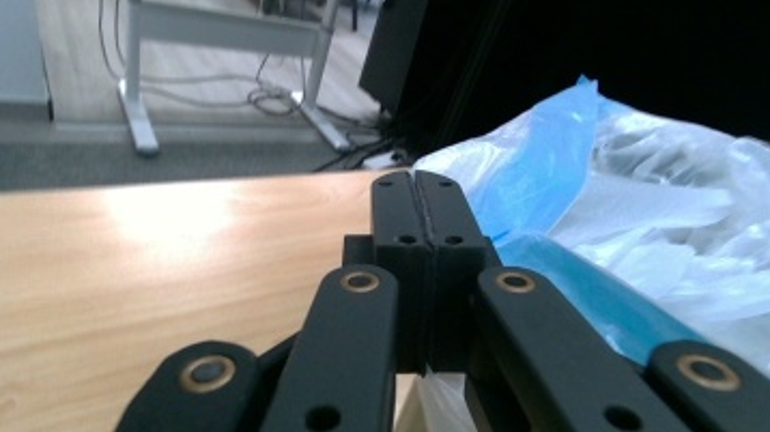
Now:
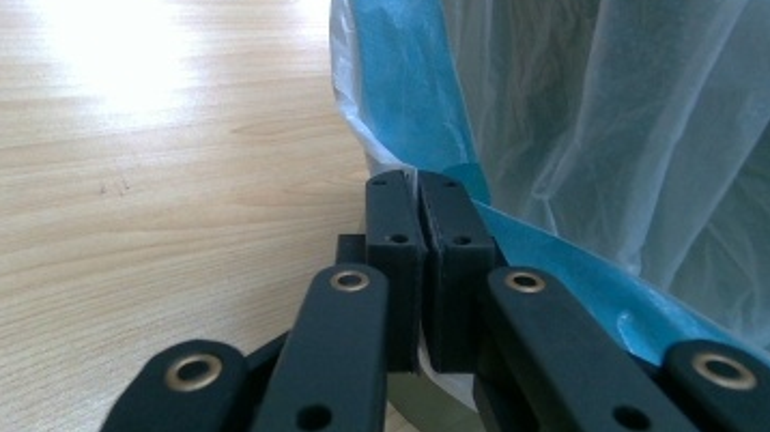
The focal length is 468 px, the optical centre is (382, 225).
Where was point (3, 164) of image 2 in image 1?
[93, 393]
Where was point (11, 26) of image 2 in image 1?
[104, 256]
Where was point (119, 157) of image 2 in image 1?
hidden
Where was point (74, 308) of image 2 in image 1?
out of view
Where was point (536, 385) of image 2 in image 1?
on the gripper
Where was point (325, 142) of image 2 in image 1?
hidden
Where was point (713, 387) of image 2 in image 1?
on the gripper
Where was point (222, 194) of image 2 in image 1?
hidden
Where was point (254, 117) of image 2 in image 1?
[291, 325]
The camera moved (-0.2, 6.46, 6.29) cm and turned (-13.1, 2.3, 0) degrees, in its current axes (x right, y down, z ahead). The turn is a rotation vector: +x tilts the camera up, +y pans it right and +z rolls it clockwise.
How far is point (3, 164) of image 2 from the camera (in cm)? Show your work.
Same point in image 1: (93, 393)
Lens distortion: small
Without the rotation = (93, 393) rotated by (13.1, -2.3, 0) degrees = (83, 282)
Parallax in y = 282 − 164 = 118 px
Pixels from centre = 282 − 225 = 57 px
Depth = (focal length × move down − pixels from centre × move ahead) / parallax = (468 × 6.46 − 57 × 6.29) / 118 = (3023.28 − 358.53) / 118 = 2664.75 / 118 = 22.6 cm
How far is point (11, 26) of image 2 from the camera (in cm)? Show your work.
Same point in image 1: (104, 256)
Lens distortion: small
Without the rotation = (104, 256) rotated by (13.1, -2.3, 0) degrees = (75, 148)
Parallax in y = 148 − 26 = 122 px
Pixels from centre = 148 − 225 = -77 px
Depth = (focal length × move down − pixels from centre × move ahead) / parallax = (468 × 6.46 − (-77) × 6.29) / 122 = (3023.28 − (-484.33)) / 122 = 3507.61 / 122 = 28.8 cm
